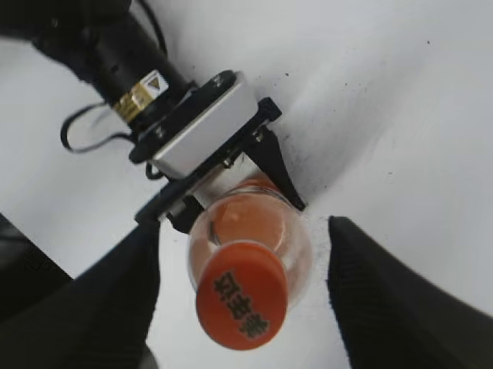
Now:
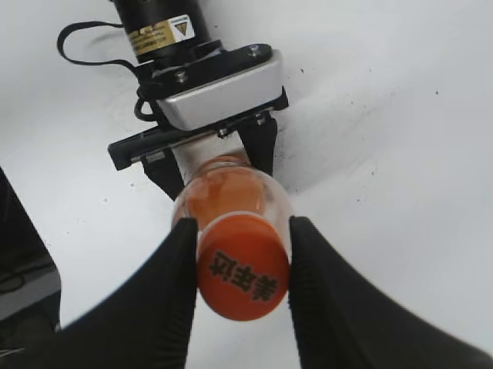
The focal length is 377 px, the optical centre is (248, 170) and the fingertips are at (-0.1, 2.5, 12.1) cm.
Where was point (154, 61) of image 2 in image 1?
[140, 124]
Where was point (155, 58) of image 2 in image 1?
[141, 120]
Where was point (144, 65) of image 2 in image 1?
[135, 131]
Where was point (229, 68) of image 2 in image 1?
[200, 105]
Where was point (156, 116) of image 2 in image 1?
[161, 173]
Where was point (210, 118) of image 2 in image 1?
[200, 158]
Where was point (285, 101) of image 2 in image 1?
[276, 110]
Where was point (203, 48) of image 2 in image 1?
[179, 95]
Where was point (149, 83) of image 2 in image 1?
[136, 147]
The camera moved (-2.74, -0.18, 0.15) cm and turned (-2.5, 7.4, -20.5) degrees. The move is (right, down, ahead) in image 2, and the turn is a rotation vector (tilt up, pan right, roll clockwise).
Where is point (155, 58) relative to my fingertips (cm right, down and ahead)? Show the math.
Same point in image 1: (141, 120)
Lens distortion: small
Without the rotation = (141, 120) rotated by (2.5, -7.4, 20.5) degrees = (115, 56)
Parallax in x = 115 - 155 = -40 px
Pixels from centre = 115 - 248 = -133 px
Depth = (focal length * move right - pixels from centre * move ahead) / parallax = (377 * (-2.74) - (-133) * 0.15) / (-40) = (-1032.98 - (-19.95)) / (-40) = -1013.03 / (-40) = 25.3 cm
Right of the camera = (x - centre x) * depth / focal length = (155 - 248) * 25.3 / 377 = -6.2 cm
Down from the camera = (y - centre y) * depth / focal length = (58 - 170) * 25.3 / 377 = -7.5 cm
Offset = (right, down, depth) - fingertips = (-6.2, -7.5, 25.3) - (-0.1, 2.5, 12.1) = (-6.1, -10.0, 13.2) cm
Between the fingers? no
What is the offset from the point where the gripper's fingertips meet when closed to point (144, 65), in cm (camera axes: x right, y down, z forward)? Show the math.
Same point in image 1: (135, 131)
Lens distortion: small
Without the rotation = (135, 131) rotated by (2.5, -7.4, 20.5) degrees = (105, 64)
Parallax in x = 105 - 144 = -39 px
Pixels from centre = 105 - 248 = -143 px
Depth = (focal length * move right - pixels from centre * move ahead) / parallax = (377 * (-2.74) - (-143) * 0.15) / (-39) = (-1032.98 - (-21.45)) / (-39) = -1011.53 / (-39) = 25.9 cm
Right of the camera = (x - centre x) * depth / focal length = (144 - 248) * 25.9 / 377 = -7.1 cm
Down from the camera = (y - centre y) * depth / focal length = (65 - 170) * 25.9 / 377 = -7.2 cm
Offset = (right, down, depth) - fingertips = (-7.1, -7.2, 25.9) - (-0.1, 2.5, 12.1) = (-7.0, -9.7, 13.8) cm
Between the fingers? no
